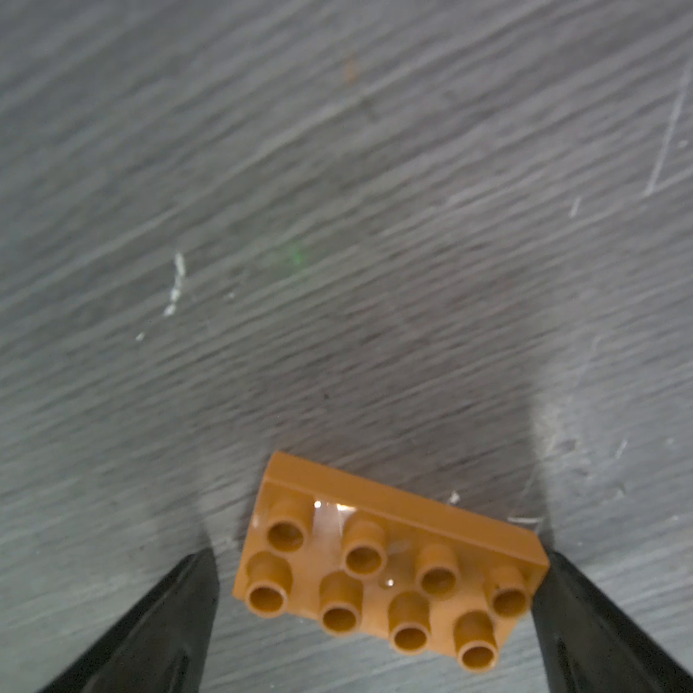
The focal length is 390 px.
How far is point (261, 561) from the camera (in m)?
0.081
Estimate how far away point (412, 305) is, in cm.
7.2
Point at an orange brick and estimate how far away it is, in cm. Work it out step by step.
Pixel: (363, 556)
Edge pixels: (249, 527), (523, 613)
Span in the image = √((523 - 249)² + (613 - 527)²) = 287 px
Real span ≈ 6.0 cm
Distance = focal length × real span / span in the image = 390 × 6.0 / 287 = 8.2 cm
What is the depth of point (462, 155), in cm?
6.4
